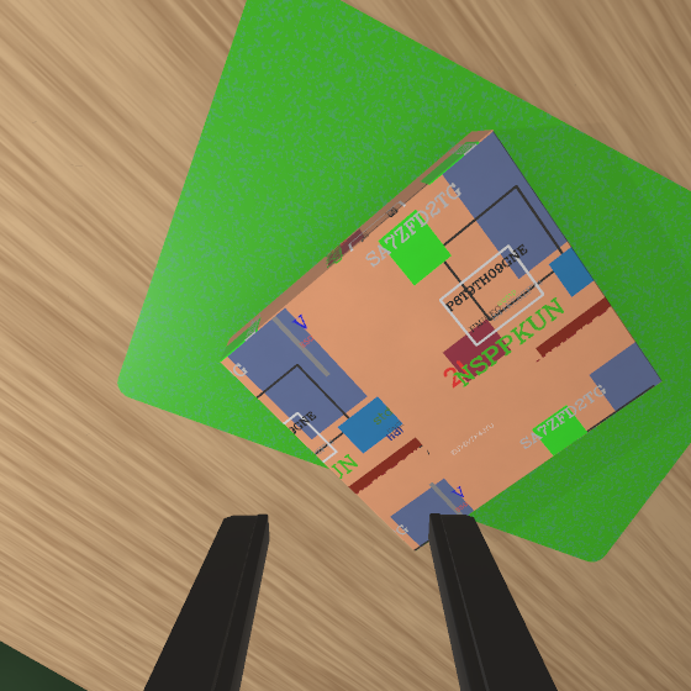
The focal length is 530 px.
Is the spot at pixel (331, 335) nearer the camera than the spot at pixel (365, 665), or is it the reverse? spot at pixel (331, 335)
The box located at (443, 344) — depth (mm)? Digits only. 366
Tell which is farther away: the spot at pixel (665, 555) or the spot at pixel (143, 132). spot at pixel (665, 555)
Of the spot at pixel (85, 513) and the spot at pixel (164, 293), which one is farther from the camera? spot at pixel (85, 513)
